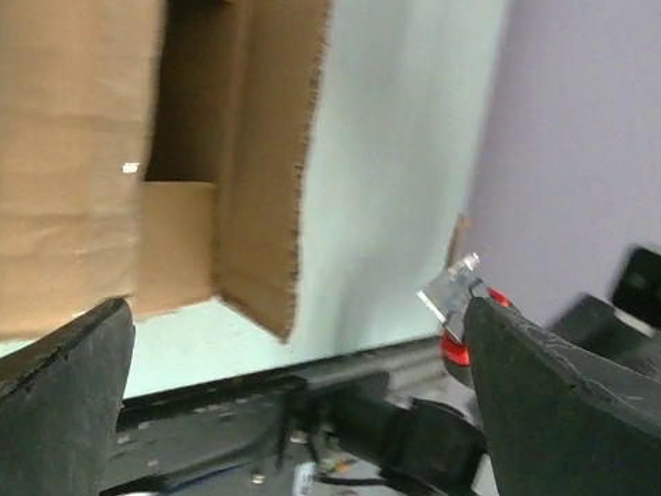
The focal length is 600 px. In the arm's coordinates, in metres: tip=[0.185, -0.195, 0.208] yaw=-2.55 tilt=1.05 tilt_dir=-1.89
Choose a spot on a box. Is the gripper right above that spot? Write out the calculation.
Box: pixel (36, 116)
Spot straight below the gripper: (102, 250)
Gap right in the image ≈ -0.016 m
Gap up in the image ≈ 0.044 m
Image right, in the arm's axes = (cos(yaw), sin(yaw)) = (cos(-2.55), sin(-2.55)) = (-0.830, -0.558)
Image up, in the arm's axes = (-sin(yaw), cos(yaw)) = (0.558, -0.830)
Move = gap right × image right + gap up × image up = -0.016 × (-0.830, -0.558) + 0.044 × (0.558, -0.830) = (0.038, -0.028) m
Goal = tip + move = (0.185, -0.195) + (0.038, -0.028) = (0.223, -0.223) m
Distance to move = √(0.038² + (-0.028)²) = 0.047 m
Lined up (within 0.02 m)? 0.047 ≥ 0.02, so no
